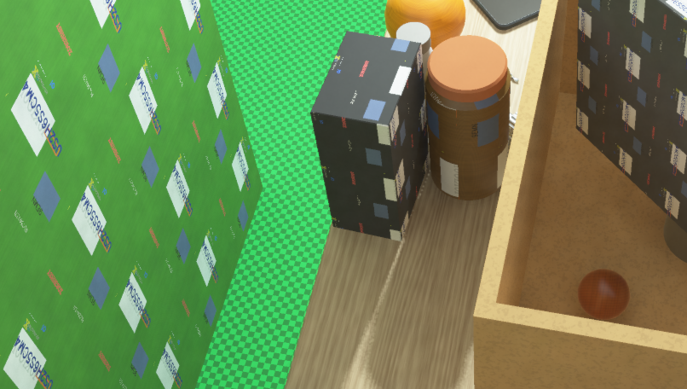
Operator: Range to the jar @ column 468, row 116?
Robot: Roughly 860 mm.
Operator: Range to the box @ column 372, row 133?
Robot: Roughly 826 mm.
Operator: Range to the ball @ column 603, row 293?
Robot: Roughly 841 mm.
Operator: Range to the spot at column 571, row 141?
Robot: Roughly 987 mm.
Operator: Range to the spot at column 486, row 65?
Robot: Roughly 855 mm.
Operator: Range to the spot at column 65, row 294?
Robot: Roughly 1112 mm.
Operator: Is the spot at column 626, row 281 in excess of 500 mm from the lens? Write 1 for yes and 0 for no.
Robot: 1
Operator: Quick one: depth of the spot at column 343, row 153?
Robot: Roughly 861 mm.
